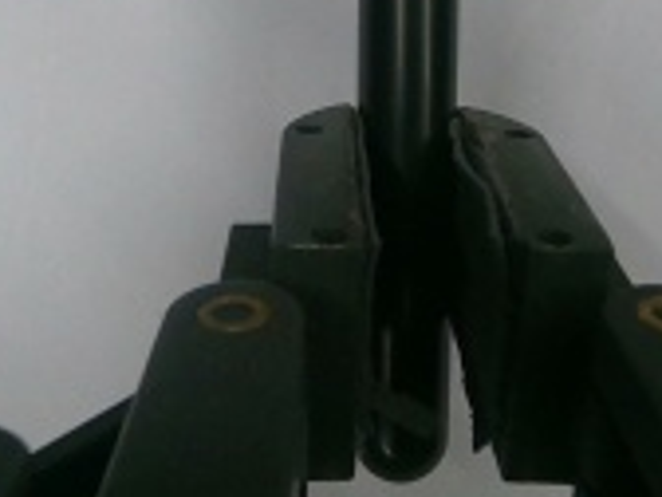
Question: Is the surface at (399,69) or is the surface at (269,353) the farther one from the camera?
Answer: the surface at (399,69)

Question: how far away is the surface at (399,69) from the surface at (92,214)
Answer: My estimate is 0.06 meters.

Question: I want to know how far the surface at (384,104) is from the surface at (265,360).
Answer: My estimate is 0.03 meters.

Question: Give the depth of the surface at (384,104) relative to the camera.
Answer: The depth is 0.09 meters.

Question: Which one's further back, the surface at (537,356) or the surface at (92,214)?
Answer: I'd go with the surface at (92,214).

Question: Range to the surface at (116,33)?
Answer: Maybe 0.13 meters.

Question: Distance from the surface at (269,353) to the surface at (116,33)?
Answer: I'd say 0.08 meters.

